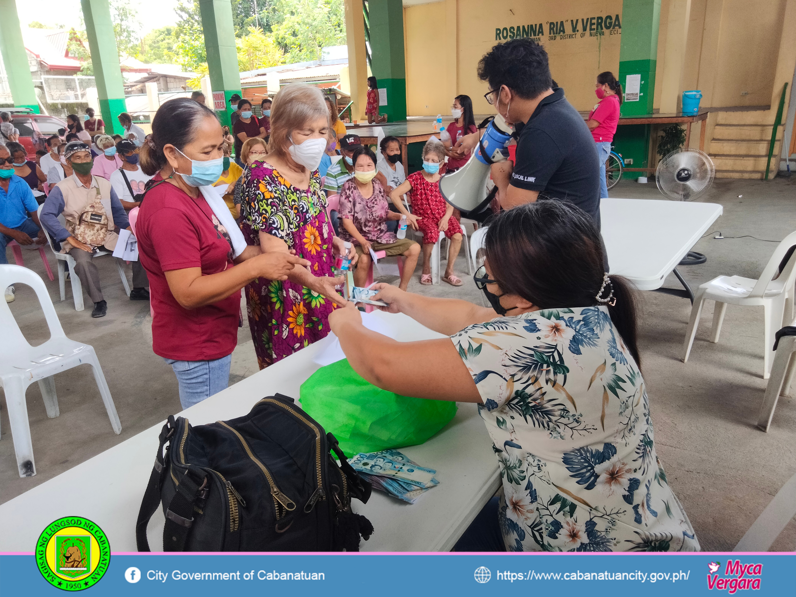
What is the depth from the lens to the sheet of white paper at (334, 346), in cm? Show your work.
Edges: (313, 360), (387, 324)
Physical size across the line of sight ≈ 25.8 cm
Size in the image = √((387 - 313)² + (360 - 324)²) = 82 px
Focal length ≈ 540 px
Distance = focal length × physical size / size in the image = 540 × 25.8 / 82 = 169.9 cm
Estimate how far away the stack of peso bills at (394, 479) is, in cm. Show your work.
Edges: (358, 454), (426, 490)
Physical size across the line of sight ≈ 16.2 cm
Size in the image = √((426 - 358)² + (490 - 454)²) = 77 px
Distance = focal length × physical size / size in the image = 540 × 16.2 / 77 = 113.6 cm
